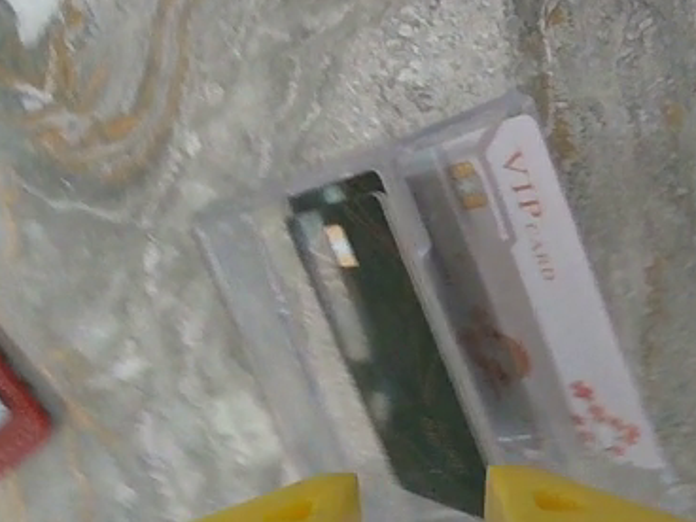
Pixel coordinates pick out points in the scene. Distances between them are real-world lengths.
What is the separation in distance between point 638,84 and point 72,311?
179mm

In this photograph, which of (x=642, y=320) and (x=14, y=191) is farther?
(x=642, y=320)

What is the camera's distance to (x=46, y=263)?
0.690 feet

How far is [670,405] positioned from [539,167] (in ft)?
0.393

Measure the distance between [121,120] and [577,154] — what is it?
0.437ft

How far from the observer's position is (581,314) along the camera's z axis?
0.162 meters

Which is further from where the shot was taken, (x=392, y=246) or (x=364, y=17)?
(x=364, y=17)

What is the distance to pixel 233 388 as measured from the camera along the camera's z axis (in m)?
0.219

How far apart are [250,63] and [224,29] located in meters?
0.012

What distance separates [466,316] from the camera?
19.0cm

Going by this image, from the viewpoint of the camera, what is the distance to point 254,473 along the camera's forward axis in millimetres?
222

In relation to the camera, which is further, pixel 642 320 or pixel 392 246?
pixel 642 320

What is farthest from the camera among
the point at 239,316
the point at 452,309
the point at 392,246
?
the point at 239,316

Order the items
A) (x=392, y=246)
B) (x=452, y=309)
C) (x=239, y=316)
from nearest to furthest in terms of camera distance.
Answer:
(x=392, y=246) < (x=452, y=309) < (x=239, y=316)

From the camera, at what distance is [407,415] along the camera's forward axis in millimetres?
194

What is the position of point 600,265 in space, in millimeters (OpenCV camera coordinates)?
(79, 2, 225)

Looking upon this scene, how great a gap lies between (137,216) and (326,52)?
70 millimetres

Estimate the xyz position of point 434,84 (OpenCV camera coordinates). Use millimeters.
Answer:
(25, -52, 214)

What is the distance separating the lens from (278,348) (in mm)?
219

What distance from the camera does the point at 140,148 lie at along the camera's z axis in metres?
0.209

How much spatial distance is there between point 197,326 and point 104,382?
3.0cm

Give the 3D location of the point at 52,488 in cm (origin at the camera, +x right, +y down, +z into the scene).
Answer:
(-8.2, 6.3, 21.7)

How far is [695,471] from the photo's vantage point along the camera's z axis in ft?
0.772
